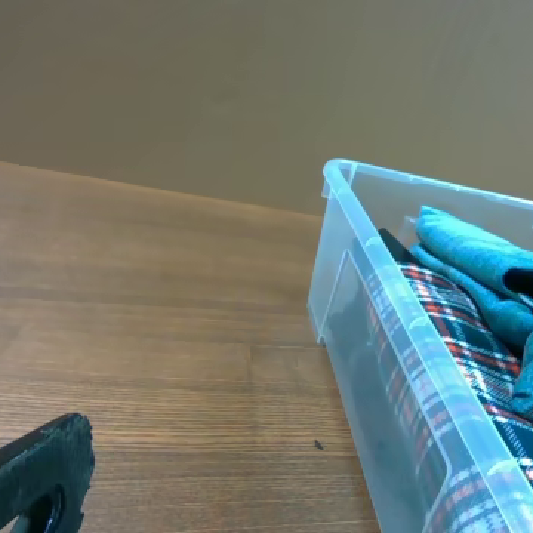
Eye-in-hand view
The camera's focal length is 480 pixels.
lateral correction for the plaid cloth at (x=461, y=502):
Right
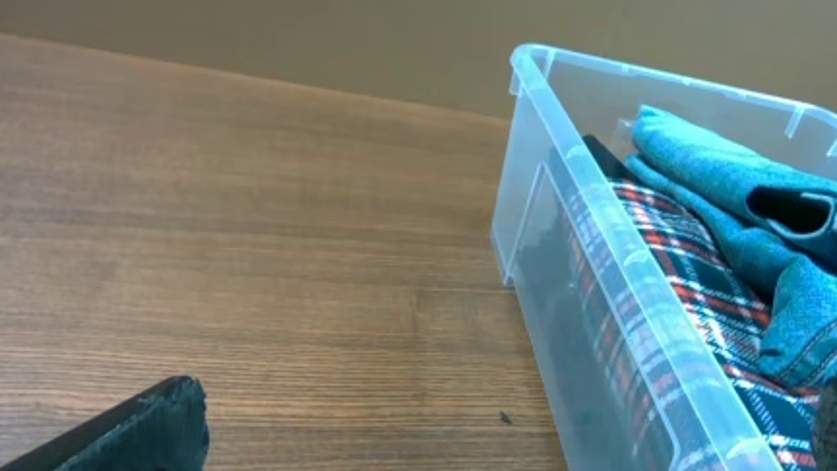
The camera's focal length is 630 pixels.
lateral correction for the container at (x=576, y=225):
Right
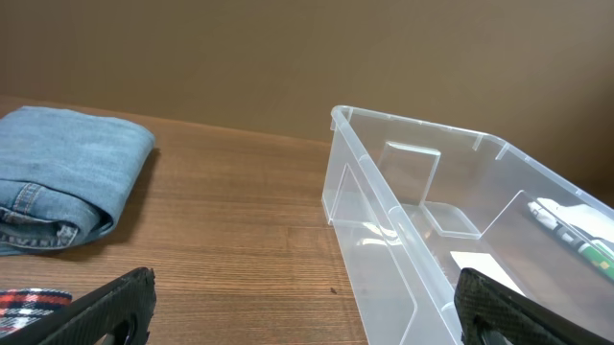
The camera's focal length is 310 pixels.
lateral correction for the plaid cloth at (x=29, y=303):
Left
